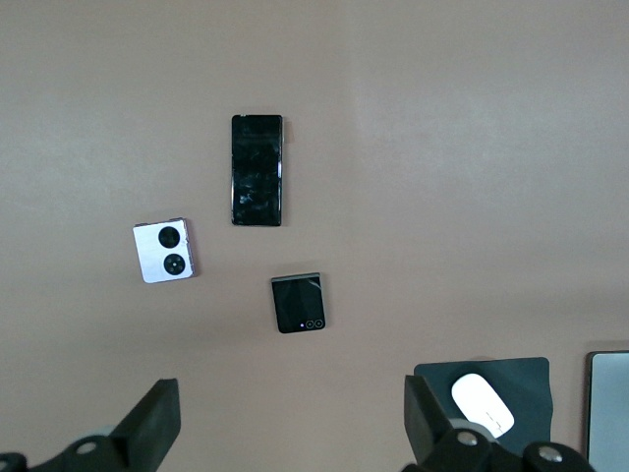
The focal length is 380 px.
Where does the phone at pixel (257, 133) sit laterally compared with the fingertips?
7.6 cm left
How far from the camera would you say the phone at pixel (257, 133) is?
53.9 cm
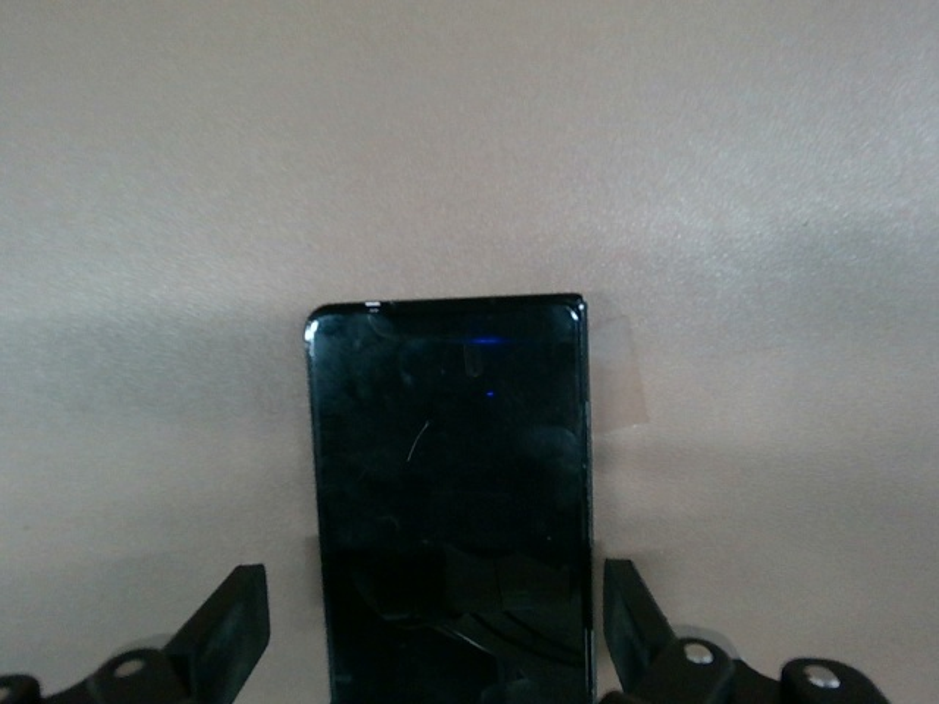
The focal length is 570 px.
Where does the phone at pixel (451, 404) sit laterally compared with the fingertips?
0.5 cm right
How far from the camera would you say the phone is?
14.2 cm
